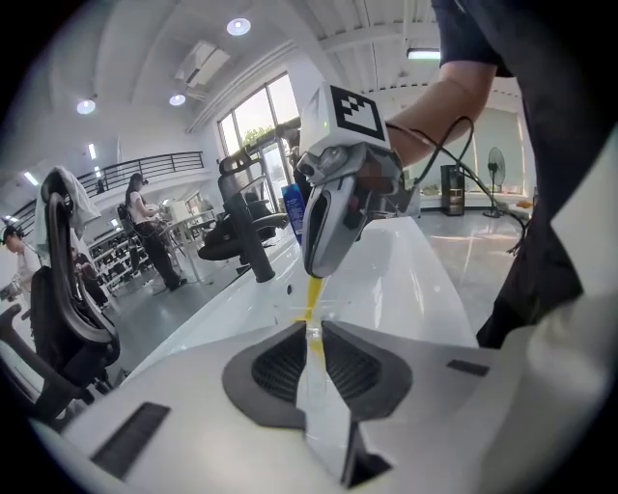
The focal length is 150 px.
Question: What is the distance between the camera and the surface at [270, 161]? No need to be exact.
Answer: about 4.0m

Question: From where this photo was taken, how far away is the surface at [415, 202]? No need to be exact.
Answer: about 2.6m

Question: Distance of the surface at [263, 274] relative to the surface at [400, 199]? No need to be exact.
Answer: about 0.3m

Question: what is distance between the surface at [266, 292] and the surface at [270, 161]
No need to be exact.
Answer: about 4.7m

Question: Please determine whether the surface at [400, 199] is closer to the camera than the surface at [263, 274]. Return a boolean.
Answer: true

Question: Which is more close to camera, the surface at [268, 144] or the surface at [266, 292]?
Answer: the surface at [266, 292]

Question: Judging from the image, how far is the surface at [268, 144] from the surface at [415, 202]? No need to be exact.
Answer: about 4.2m

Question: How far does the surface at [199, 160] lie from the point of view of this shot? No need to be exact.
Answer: about 4.3m

